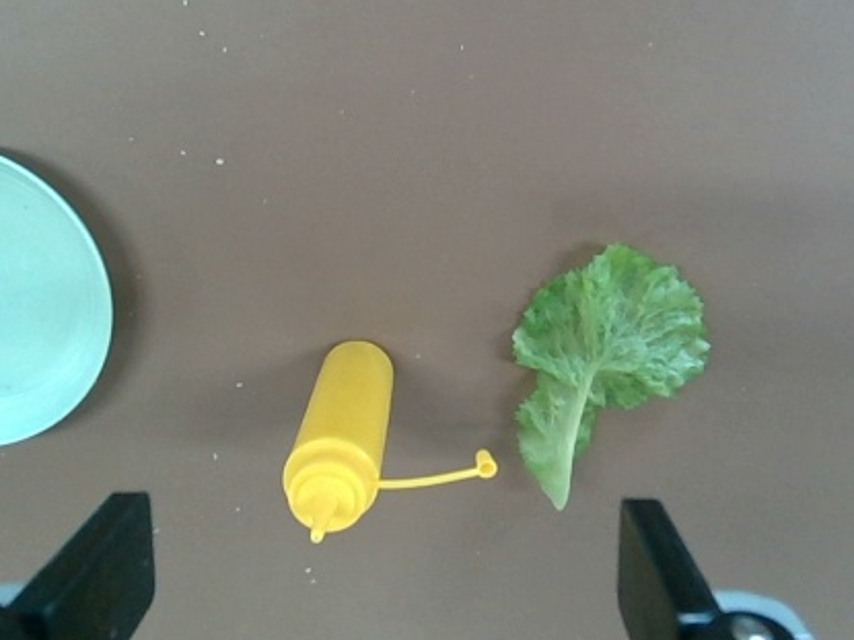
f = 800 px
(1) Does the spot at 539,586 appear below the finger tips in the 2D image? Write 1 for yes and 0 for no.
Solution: 1
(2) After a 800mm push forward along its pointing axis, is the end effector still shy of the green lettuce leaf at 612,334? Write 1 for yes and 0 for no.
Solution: 0
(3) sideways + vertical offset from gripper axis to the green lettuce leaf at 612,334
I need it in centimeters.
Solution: right 11.9cm, down 4.8cm
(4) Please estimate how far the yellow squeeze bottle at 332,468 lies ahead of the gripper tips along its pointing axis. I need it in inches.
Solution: about 8.2in
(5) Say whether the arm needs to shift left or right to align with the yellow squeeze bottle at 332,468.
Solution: left
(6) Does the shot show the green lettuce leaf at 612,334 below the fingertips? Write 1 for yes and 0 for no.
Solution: 0
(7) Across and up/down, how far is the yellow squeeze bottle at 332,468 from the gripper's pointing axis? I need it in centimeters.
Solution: left 4.1cm, down 8.0cm
